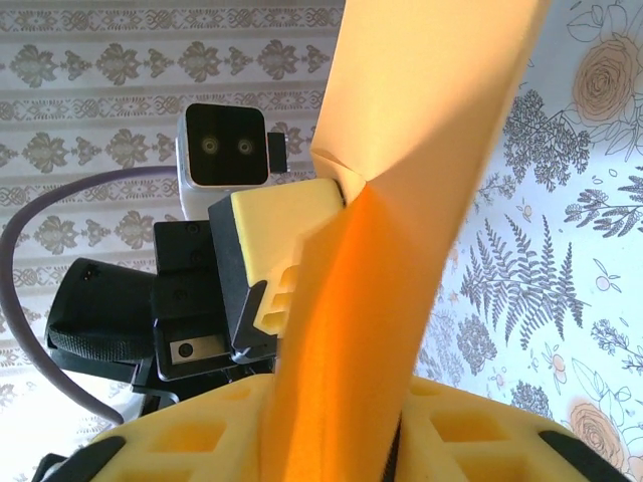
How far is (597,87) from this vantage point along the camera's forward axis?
20.1 centimetres

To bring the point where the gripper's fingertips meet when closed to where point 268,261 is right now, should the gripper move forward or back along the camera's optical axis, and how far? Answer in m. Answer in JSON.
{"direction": "forward", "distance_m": 0.032}

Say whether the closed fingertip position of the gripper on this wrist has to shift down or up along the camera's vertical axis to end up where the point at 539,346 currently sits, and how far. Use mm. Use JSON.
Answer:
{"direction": "down", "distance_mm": 37}

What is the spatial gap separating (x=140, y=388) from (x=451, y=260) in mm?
296

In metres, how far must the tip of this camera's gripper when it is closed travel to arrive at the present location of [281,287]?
0.05

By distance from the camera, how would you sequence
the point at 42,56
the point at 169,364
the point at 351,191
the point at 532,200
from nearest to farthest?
the point at 351,191 < the point at 169,364 < the point at 532,200 < the point at 42,56

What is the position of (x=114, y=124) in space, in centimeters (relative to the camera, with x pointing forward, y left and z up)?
(67.4, 36.5, 20.2)

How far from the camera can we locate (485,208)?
321 mm

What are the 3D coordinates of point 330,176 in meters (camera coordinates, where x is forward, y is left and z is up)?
(0.132, -0.002, 0.022)

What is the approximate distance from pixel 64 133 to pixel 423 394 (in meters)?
0.78

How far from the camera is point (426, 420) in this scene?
2.63 inches

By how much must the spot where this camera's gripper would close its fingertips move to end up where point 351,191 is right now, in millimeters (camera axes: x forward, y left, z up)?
(25, -7, 50)

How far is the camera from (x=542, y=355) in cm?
26.2

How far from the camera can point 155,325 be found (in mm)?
166

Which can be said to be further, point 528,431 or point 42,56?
point 42,56

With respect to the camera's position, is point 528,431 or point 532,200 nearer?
point 528,431

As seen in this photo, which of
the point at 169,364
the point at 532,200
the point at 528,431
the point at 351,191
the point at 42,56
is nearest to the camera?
the point at 528,431

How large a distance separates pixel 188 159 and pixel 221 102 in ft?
1.81

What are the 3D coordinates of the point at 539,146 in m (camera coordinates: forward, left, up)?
(0.250, -0.138, 0.061)

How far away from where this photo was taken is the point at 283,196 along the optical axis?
0.424 feet

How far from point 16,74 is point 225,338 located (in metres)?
0.74

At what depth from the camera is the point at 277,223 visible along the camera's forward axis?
0.418ft

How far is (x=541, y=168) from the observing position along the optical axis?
0.817 feet

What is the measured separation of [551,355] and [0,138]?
0.84 metres

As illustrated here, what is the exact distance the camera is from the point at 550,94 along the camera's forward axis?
0.24 metres

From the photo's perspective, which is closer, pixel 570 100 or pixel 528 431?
pixel 528 431

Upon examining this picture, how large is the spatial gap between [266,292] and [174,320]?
60 mm
